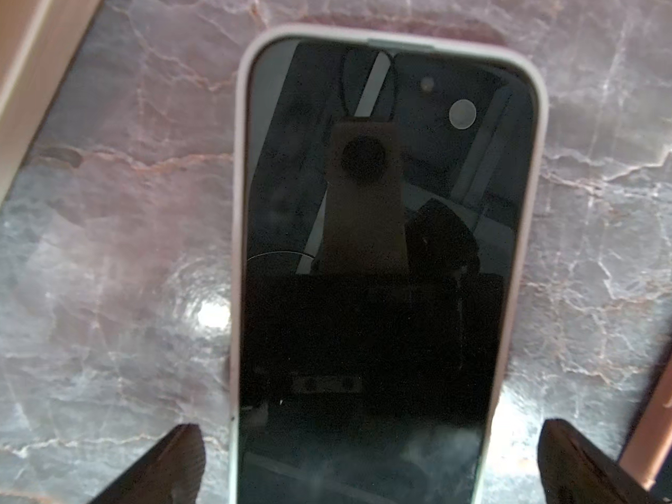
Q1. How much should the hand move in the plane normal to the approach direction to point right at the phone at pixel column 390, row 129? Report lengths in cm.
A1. right: 0.5 cm, up: 7.0 cm

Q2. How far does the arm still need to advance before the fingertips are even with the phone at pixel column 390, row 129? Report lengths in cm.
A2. 3.0 cm

